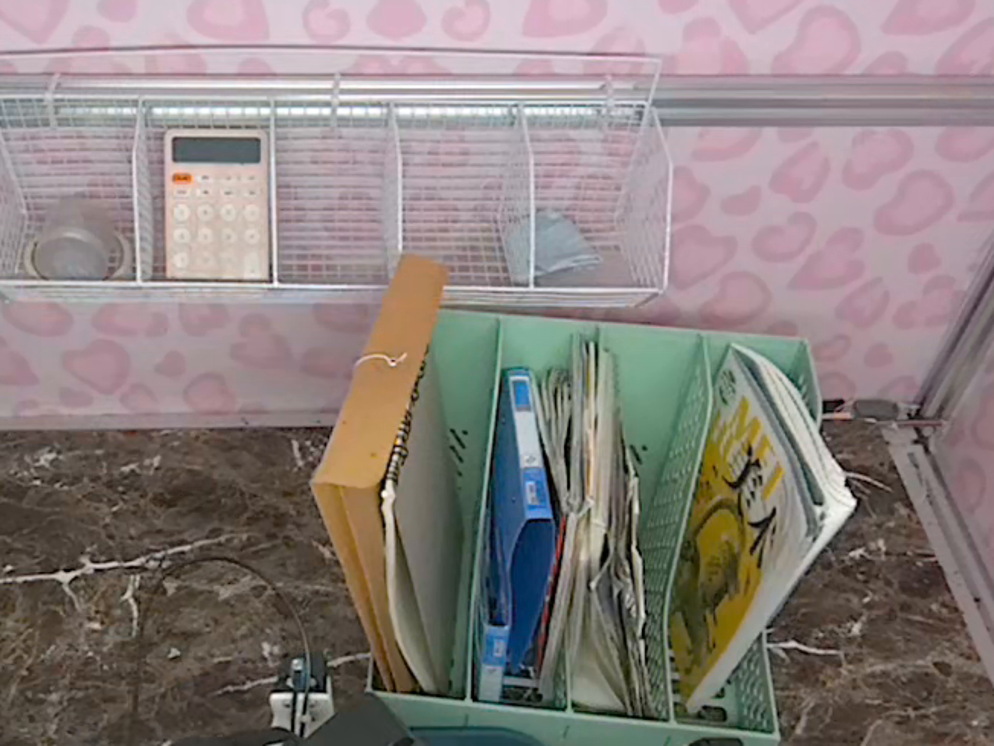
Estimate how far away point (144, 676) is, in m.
1.032
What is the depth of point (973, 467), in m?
1.214
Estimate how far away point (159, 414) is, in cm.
126.4
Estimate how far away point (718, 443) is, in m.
0.935
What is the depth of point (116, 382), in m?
1.236
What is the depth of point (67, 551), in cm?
112.9
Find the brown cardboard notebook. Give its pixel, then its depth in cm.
(349, 498), 74.3 cm
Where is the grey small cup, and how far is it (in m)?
(560, 247), 1.022 m
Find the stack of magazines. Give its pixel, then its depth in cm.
(607, 649), 86.6 cm
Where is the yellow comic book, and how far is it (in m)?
(772, 491), 0.855 m
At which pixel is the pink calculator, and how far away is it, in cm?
(217, 203), 95.9 cm
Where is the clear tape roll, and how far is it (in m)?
(61, 254), 0.986 m
